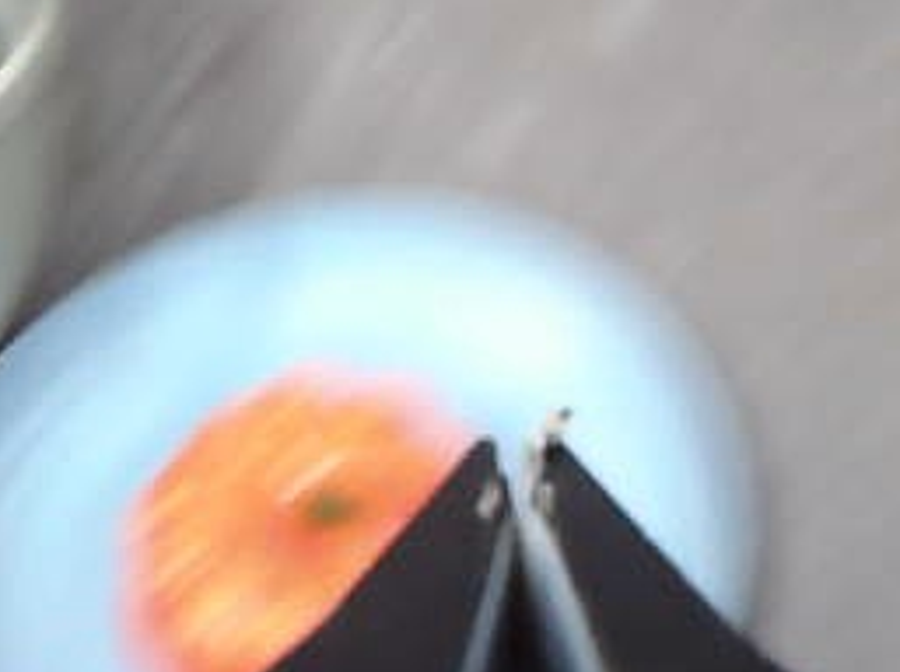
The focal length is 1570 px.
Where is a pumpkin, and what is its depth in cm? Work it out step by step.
Position in the image: (288, 537)
Edges: (134, 664), (388, 379)
Span in pixels = sqrt((388 - 134)**2 + (664 - 379)**2) = 382 px
Real span ~ 8.1 cm
Depth = focal length * real span / span in pixels = 1570 * 8.1 / 382 = 33.3 cm
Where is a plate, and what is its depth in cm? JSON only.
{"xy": [5, 568], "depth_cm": 39.1}
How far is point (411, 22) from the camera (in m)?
0.535
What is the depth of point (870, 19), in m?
0.525
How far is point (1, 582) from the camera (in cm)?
38.8
